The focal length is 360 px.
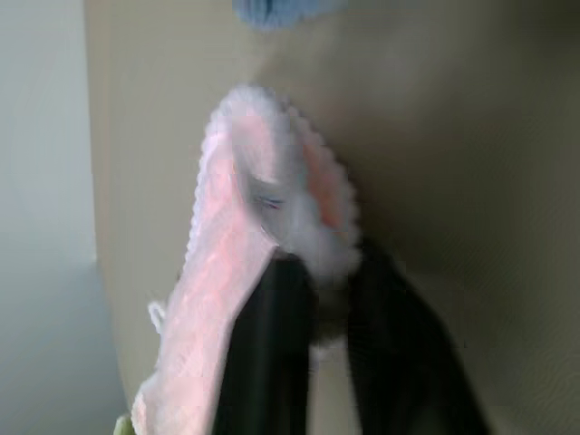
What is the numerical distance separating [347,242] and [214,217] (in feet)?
0.233

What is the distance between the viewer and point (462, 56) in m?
0.076

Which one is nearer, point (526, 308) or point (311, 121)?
point (526, 308)

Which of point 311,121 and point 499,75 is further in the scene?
point 311,121

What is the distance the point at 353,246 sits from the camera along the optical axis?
3.13 inches

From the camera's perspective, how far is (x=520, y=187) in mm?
71

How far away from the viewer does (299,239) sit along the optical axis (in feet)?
0.272

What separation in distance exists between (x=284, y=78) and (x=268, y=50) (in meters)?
0.016

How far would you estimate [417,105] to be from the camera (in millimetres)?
86

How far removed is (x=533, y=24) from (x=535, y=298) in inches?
2.09

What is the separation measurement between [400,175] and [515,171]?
2.5 cm

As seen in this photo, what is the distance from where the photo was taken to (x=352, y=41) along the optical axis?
9.9 cm

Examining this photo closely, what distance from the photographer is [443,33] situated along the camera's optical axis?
0.259 feet

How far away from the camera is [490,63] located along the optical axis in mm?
72

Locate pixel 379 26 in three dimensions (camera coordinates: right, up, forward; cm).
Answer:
(2.4, 4.9, 9.2)

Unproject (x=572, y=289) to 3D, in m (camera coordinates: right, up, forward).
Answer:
(0.054, -0.014, 0.067)

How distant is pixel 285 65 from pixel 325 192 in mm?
54

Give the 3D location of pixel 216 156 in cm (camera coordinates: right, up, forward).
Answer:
(-2.7, 2.4, 13.9)

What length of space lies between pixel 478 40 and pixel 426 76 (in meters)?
0.013

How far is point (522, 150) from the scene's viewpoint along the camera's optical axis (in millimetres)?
70
